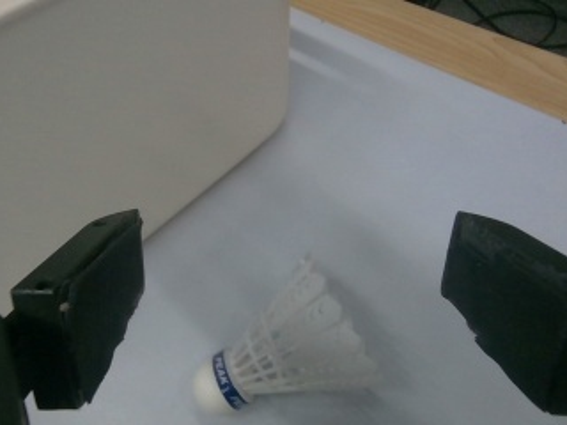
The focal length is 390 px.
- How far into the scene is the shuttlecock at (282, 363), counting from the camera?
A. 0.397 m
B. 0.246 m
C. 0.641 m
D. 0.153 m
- D
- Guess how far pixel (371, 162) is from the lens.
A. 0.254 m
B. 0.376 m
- A
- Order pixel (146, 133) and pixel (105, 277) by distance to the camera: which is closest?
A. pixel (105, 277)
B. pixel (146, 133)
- A
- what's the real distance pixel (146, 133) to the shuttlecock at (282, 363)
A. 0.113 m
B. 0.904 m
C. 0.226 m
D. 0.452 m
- A
